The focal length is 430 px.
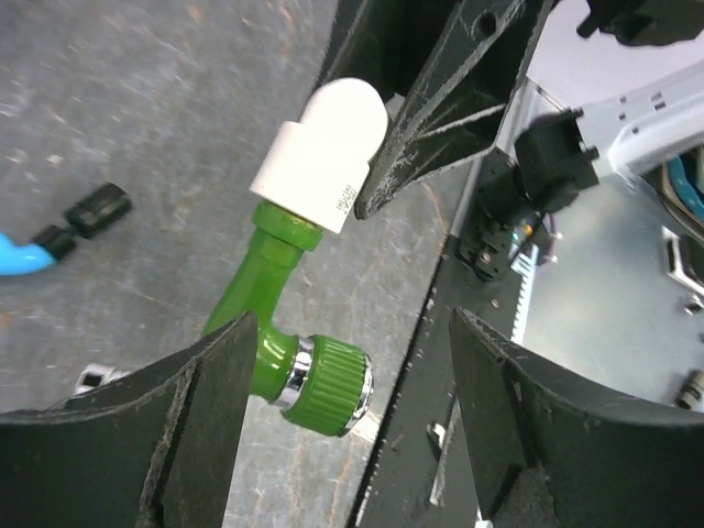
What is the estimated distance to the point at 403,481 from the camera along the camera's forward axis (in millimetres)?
377

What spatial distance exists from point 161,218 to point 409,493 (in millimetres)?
322

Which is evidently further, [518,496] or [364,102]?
[364,102]

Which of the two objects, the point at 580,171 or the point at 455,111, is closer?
the point at 455,111

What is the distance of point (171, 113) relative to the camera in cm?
40.6

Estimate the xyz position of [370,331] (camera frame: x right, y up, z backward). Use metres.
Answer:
(0.011, -0.064, -0.419)

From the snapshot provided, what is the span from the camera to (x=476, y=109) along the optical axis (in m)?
0.18

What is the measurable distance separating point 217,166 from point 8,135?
16.0 cm

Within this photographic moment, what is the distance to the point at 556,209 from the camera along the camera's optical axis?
0.46 metres

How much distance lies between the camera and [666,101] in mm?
377

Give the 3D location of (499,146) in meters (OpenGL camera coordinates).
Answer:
(0.201, 0.169, -0.612)

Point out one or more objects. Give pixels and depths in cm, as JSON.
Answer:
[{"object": "white elbow", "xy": [319, 154], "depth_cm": 14.6}, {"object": "green faucet", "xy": [270, 281], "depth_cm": 15.7}]

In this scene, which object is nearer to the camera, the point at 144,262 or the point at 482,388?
the point at 482,388

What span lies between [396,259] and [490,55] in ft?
0.98

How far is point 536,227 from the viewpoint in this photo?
567mm

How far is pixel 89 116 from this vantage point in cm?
37.1

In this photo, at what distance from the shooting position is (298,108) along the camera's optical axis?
477mm

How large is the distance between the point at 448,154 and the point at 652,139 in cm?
30.4
